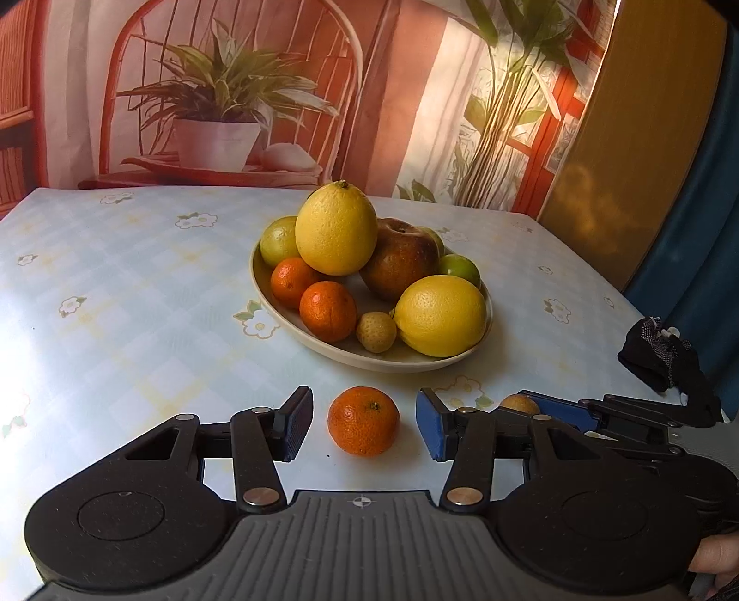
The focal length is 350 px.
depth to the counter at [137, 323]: 21 cm
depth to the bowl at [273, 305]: 23 cm
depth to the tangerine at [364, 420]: 17 cm
